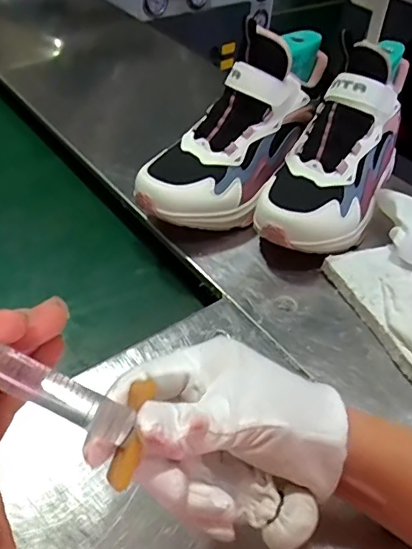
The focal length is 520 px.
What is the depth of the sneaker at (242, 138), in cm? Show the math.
Edge pixels: (291, 31), (179, 226)
True size across the line of sight ≈ 21.5 cm
Apparent size = sqrt((291 - 179)^2 + (226 - 31)^2) = 225 px
Distance = focal length * true size / apparent size = 520 * 21.5 / 225 = 49.7 cm
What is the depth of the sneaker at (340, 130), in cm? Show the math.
Edge pixels: (398, 42), (293, 250)
True size across the line of sight ≈ 22.7 cm
Apparent size = sqrt((398 - 293)^2 + (250 - 42)^2) = 233 px
Distance = focal length * true size / apparent size = 520 * 22.7 / 233 = 50.7 cm
